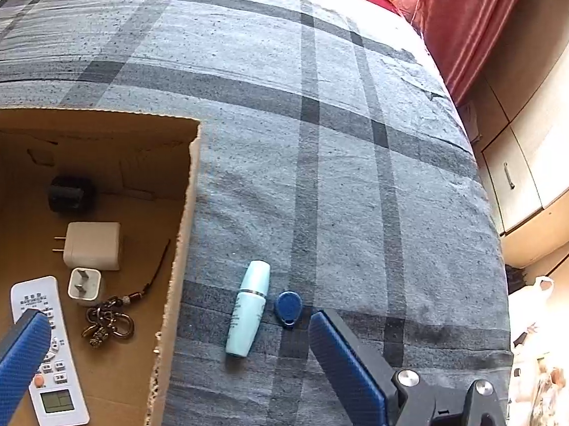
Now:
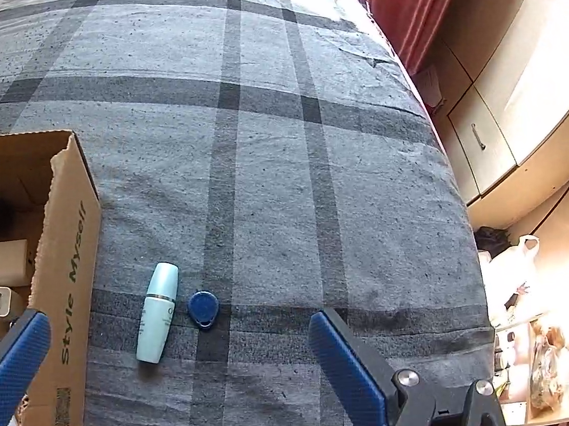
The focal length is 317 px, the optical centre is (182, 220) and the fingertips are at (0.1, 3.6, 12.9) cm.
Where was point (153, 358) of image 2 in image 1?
[243, 351]
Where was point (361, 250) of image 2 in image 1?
[417, 269]
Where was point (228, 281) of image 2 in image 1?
[312, 284]
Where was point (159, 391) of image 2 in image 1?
[242, 384]
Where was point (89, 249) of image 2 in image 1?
[189, 240]
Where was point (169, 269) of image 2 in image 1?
[263, 267]
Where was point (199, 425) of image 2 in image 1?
[275, 418]
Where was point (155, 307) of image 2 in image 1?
[250, 302]
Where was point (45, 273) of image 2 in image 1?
[182, 260]
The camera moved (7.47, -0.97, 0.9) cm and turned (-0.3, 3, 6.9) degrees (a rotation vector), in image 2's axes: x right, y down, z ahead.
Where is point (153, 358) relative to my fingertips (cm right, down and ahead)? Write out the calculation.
Same point in image 1: (243, 351)
Lens distortion: too large to triangulate
Estimated depth ≈ 23.8 cm
Right of the camera ≈ -2.3 cm
Down from the camera ≈ 11.1 cm
From the fingertips = (right, down, depth) - fingertips = (-2.3, 11.1, 23.8) - (0.1, 3.6, 12.9) = (-2.4, 7.5, 10.9) cm
Between the fingers? no
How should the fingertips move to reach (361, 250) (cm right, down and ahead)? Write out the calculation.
Same point in image 1: (417, 269)
Lens distortion: too large to triangulate
Estimated depth ≈ 29.4 cm
Right of the camera ≈ 18.9 cm
Down from the camera ≈ 3.1 cm
From the fingertips = (right, down, depth) - fingertips = (18.9, 3.1, 29.4) - (0.1, 3.6, 12.9) = (18.8, -0.5, 16.5) cm
Between the fingers? no
